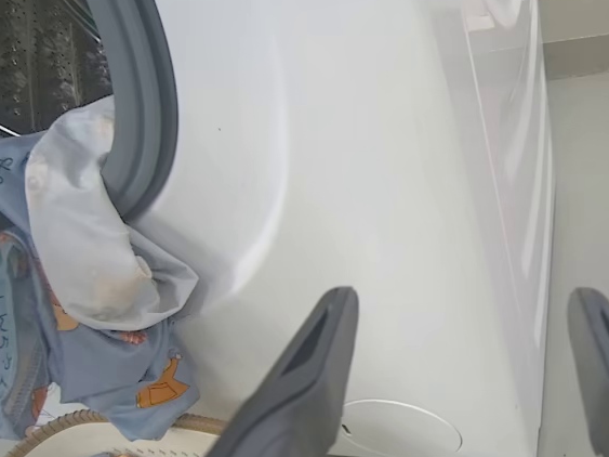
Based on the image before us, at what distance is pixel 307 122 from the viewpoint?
0.24 meters

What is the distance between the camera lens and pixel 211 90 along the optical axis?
27.3cm

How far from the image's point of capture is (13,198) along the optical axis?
1.153 feet

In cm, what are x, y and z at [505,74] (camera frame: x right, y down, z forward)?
(12.4, -9.7, 31.2)

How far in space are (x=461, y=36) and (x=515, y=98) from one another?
0.15 meters

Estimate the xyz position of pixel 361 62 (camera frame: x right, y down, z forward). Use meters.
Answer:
(0.023, -0.066, 0.210)

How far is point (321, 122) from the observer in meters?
0.24

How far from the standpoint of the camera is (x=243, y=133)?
0.28 m

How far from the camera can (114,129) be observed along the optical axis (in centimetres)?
34.4

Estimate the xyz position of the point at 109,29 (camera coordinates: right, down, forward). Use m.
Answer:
(-0.086, -0.091, 0.267)

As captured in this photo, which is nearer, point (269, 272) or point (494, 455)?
point (269, 272)

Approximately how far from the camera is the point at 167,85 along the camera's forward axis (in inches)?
11.18

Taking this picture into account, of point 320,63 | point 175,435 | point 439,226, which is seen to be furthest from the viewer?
point 175,435

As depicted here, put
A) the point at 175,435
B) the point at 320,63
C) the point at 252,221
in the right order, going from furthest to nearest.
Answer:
the point at 175,435
the point at 252,221
the point at 320,63

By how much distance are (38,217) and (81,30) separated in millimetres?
373

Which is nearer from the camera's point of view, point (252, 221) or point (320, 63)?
point (320, 63)

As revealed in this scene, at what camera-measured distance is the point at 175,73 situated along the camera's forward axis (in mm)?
276

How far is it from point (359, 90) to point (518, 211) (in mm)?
185

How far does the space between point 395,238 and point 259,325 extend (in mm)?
138

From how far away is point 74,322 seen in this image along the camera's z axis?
0.35m

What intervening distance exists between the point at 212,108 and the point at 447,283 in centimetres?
14.9

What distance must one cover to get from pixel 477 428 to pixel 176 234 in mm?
247

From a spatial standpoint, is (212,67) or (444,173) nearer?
(444,173)
